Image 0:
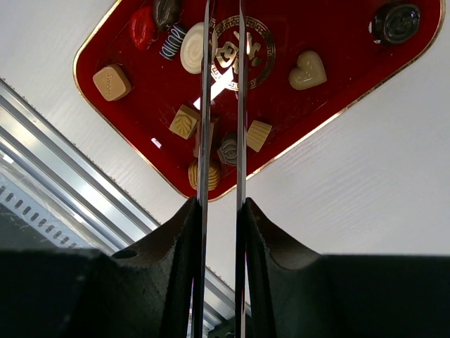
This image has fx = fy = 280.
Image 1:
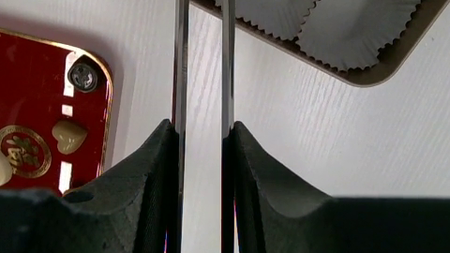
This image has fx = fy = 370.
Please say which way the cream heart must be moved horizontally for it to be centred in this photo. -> right
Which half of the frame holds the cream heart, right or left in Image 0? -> right
